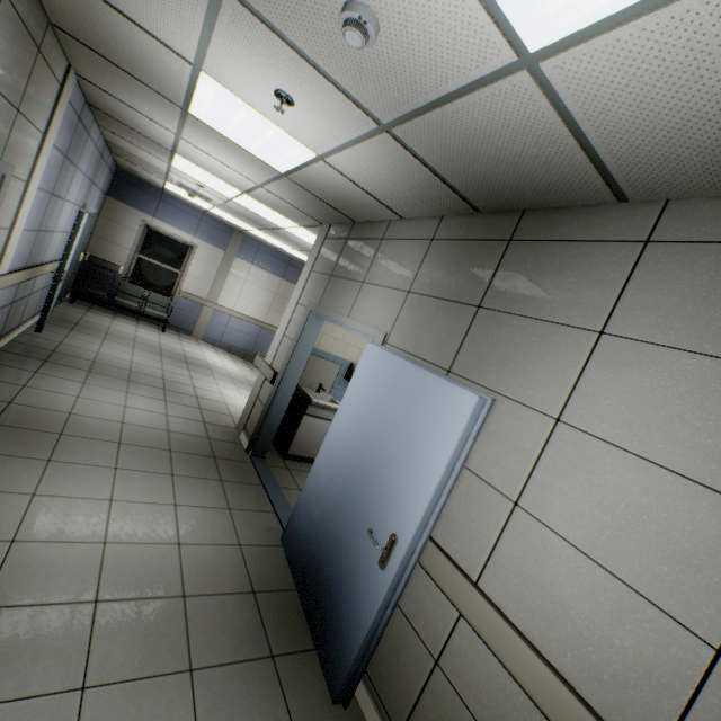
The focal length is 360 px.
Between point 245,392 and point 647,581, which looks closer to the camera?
point 647,581

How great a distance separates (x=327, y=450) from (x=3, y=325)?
4.59 m

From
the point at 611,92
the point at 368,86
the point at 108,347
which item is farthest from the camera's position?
the point at 108,347

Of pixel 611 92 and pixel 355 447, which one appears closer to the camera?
pixel 611 92

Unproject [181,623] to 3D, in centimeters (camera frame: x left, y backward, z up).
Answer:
(111, -225, -164)

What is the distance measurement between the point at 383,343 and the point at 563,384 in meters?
1.61

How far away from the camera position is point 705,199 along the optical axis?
5.35 feet

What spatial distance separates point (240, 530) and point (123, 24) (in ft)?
12.7

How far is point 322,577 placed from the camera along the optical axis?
263 centimetres

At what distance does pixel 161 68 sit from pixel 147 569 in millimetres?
3628

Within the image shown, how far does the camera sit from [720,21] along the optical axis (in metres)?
0.99

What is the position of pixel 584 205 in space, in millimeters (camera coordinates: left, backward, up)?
(-1299, -2094, 900)

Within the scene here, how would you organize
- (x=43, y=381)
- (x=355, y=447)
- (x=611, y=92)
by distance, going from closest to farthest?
1. (x=611, y=92)
2. (x=355, y=447)
3. (x=43, y=381)

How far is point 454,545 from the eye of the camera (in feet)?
6.83

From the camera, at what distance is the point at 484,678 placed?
175cm

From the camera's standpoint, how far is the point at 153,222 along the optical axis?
918 centimetres

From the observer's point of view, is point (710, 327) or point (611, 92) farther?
point (710, 327)

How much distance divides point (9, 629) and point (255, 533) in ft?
5.68

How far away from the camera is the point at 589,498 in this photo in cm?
163

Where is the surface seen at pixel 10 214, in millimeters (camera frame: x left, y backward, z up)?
(3347, -3449, 1396)

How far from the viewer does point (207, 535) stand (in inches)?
121

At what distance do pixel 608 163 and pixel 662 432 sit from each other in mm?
1231

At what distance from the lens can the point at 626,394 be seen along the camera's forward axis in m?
1.64
